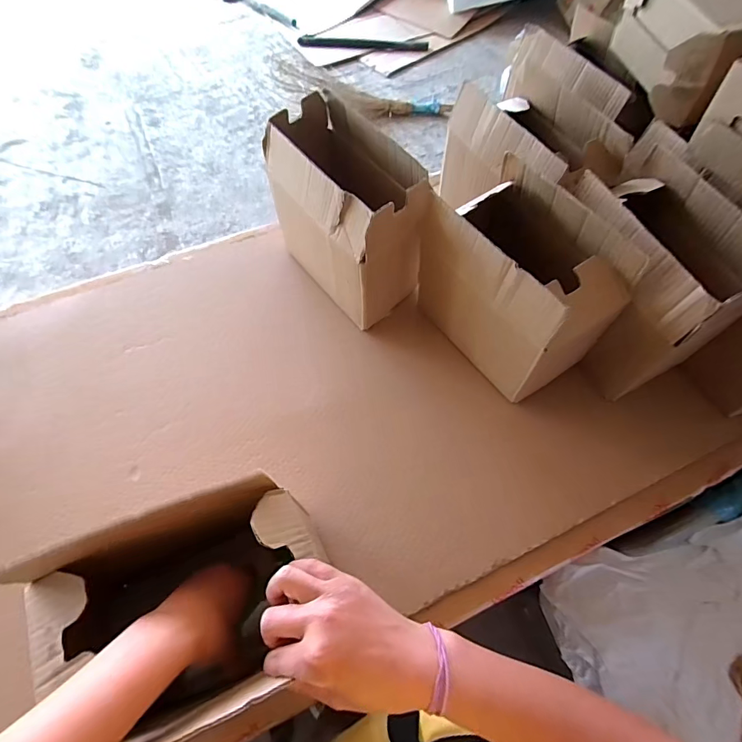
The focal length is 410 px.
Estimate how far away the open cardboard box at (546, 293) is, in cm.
55.8
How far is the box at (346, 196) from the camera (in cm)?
62.2
